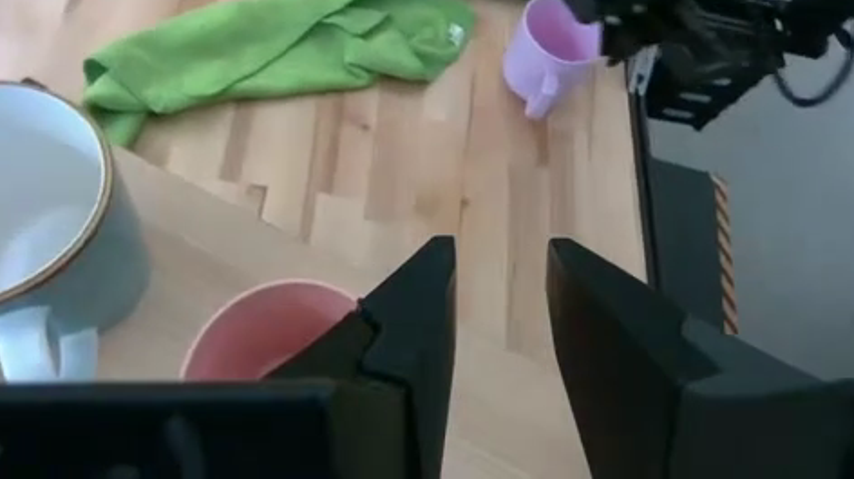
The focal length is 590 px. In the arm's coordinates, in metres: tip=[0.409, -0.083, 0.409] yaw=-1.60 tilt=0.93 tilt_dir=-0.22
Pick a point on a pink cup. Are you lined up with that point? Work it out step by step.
Pink cup: at (277, 317)
Where the gripper would land, going straight down: (333, 458)
Error right in the image ≈ -0.045 m
Error up in the image ≈ 0.033 m
Image right, in the arm's axes = (cos(yaw), sin(yaw)) = (cos(-1.60), sin(-1.60)) = (-0.029, -1.000)
Image up, in the arm's axes = (-sin(yaw), cos(yaw)) = (1.000, -0.029)
Move = error right × image right + error up × image up = -0.045 × (-0.029, -1.000) + 0.033 × (1.000, -0.029) = (0.034, 0.044) m
Goal = tip + move = (0.409, -0.083) + (0.034, 0.044) = (0.443, -0.039) m
Distance to move = √(0.034² + 0.044²) = 0.056 m
Lined up (within 0.02 m)? 0.056 ≥ 0.02, so no
